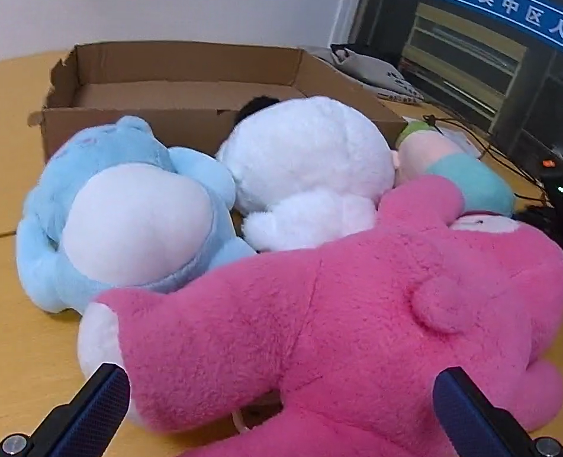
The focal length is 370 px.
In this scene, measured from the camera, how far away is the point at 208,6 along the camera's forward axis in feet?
2.941

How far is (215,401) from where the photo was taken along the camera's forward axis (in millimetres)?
145

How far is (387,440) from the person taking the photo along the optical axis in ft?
0.460

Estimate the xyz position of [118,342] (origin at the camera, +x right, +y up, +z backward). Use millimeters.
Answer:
(-70, -48, -139)

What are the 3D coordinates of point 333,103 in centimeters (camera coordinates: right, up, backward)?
(4.6, 11.4, -31.3)

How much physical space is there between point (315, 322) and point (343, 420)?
47mm

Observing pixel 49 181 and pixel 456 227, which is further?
pixel 456 227

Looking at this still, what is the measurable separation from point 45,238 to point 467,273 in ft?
0.940

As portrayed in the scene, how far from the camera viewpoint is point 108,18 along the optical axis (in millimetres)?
786

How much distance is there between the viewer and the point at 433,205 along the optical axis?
292 millimetres

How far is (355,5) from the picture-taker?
1071 millimetres

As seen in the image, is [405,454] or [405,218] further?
[405,218]

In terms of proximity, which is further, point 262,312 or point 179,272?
point 179,272

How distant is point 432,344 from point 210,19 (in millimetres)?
1070

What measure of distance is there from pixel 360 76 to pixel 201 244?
31.05 inches

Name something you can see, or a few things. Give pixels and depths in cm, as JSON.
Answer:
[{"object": "box", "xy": [183, 69], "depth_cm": 63.0}]

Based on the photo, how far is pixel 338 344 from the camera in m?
0.154

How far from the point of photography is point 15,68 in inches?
27.49
